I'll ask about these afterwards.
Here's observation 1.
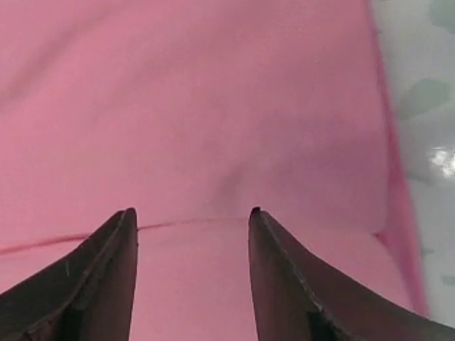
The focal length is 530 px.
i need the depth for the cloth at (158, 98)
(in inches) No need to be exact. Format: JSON {"answer_in": 9}
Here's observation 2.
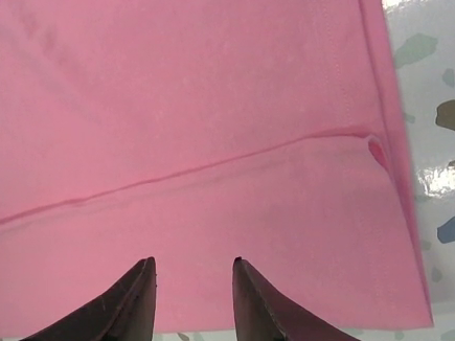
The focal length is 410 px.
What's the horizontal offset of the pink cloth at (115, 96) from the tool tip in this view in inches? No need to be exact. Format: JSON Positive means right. {"right_in": -2}
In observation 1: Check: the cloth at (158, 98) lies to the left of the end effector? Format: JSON {"answer": true}
